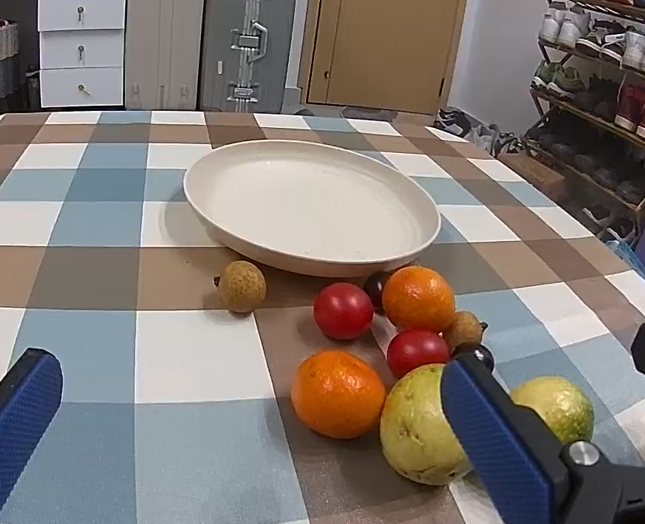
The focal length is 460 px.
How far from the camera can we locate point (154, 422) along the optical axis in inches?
8.75

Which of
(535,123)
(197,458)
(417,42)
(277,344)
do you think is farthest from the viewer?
(417,42)

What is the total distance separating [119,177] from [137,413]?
0.30m

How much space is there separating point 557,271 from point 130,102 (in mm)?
1955

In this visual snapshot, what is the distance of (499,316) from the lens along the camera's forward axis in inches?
14.08

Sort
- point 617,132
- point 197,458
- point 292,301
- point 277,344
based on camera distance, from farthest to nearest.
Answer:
point 617,132, point 292,301, point 277,344, point 197,458

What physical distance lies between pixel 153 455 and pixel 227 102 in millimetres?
1946

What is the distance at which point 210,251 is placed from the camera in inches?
14.44

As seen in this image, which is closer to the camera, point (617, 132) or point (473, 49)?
point (617, 132)

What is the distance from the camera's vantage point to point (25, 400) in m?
0.08

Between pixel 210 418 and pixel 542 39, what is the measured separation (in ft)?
7.44

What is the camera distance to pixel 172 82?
6.056ft

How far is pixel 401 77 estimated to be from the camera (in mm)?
2751

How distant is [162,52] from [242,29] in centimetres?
37.5

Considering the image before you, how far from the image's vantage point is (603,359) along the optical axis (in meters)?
0.33

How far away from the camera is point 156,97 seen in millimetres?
1873

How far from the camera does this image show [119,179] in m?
0.44

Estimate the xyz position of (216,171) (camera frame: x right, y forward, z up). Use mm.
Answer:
(-107, 444, 91)

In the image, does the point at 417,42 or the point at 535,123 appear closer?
the point at 535,123

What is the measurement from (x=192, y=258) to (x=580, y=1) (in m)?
2.17

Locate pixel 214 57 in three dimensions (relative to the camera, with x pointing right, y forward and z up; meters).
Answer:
(-0.452, 1.796, 0.891)

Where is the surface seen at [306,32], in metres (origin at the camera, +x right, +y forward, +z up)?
(-0.057, 2.421, 1.336)

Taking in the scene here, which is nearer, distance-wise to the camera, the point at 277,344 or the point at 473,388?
the point at 473,388
